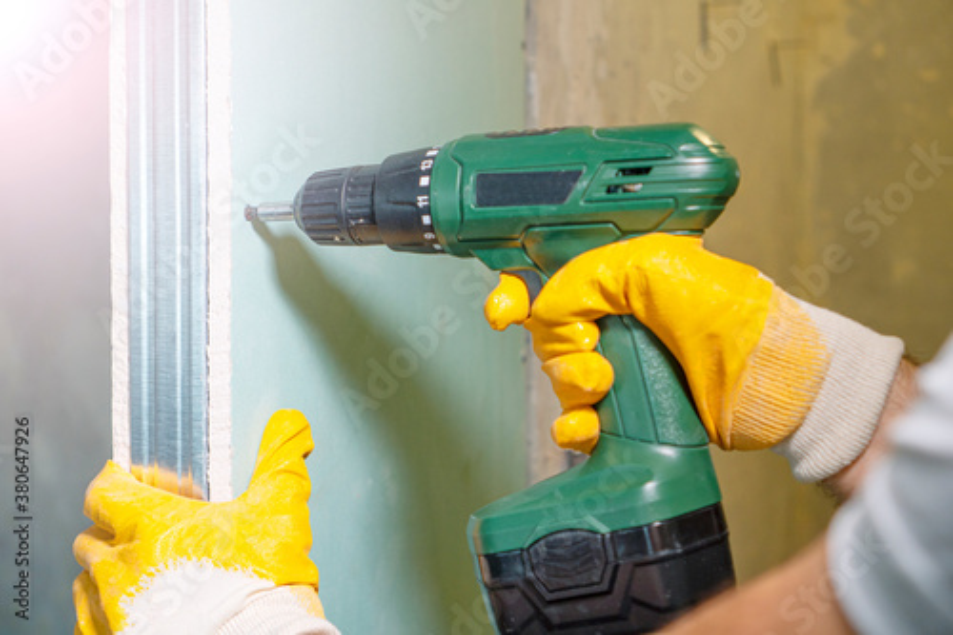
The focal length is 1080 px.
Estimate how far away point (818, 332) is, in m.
0.526
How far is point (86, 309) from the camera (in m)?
0.637
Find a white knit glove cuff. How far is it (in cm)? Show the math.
Pixel: (843, 397)
Edge pixels: (812, 481), (866, 327)
Apparent size = √((866 − 812)² + (481 − 327)²) = 163 px
Physical size ≈ 8.0 cm
Distance from the camera = focal length × physical size / apparent size = 1080 × 8.0 / 163 = 53.0 cm
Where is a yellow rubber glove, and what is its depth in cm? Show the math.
Pixel: (704, 334)
Edge pixels: (486, 304), (891, 372)
Apparent size = √((891 − 486)² + (372 − 304)²) = 411 px
Physical size ≈ 20.0 cm
Distance from the camera = focal length × physical size / apparent size = 1080 × 20.0 / 411 = 52.6 cm
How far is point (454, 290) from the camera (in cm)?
77.6
